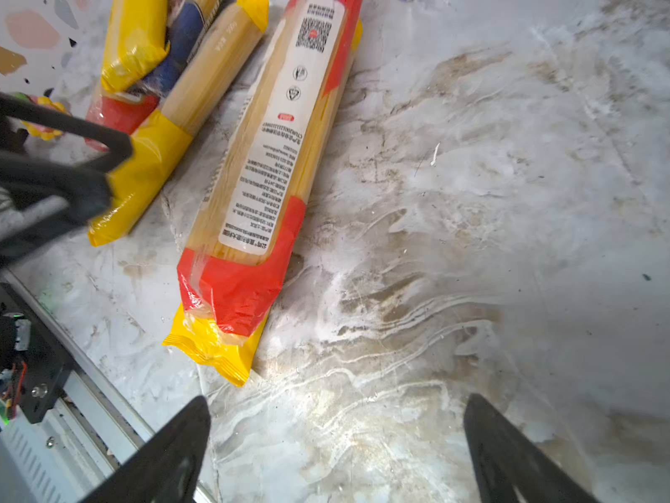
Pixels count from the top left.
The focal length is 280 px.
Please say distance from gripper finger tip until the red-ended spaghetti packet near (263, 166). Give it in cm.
15.9 cm
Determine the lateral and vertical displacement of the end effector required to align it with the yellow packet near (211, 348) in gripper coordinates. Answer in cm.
left by 10.2 cm; down by 8.6 cm
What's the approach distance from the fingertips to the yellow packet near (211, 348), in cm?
11.2 cm
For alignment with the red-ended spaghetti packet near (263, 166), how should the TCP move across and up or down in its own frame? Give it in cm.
left by 5.0 cm; up by 4.6 cm
